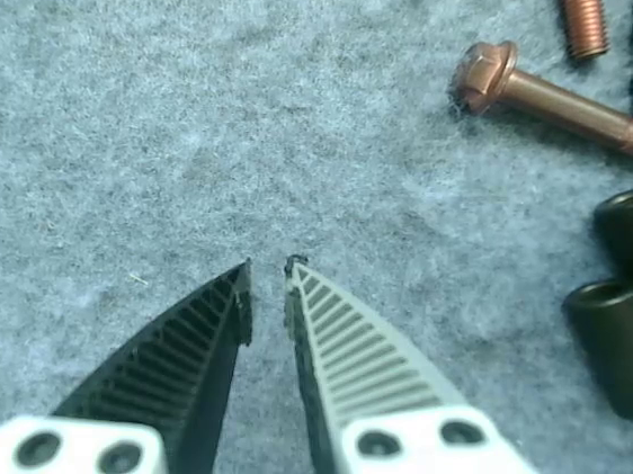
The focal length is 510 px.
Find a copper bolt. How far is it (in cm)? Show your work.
Pixel: (489, 79)
Edges: (458, 67), (616, 110)
Size in the image = sqrt((616 - 458)^2 + (110 - 67)^2) = 164 px
Actual size ≈ 4.4 cm
Depth = focal length * actual size / size in the image = 510 * 4.4 / 164 = 13.7 cm
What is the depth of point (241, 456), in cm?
15.3
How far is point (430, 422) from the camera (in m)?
0.072
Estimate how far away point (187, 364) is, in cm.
9.8
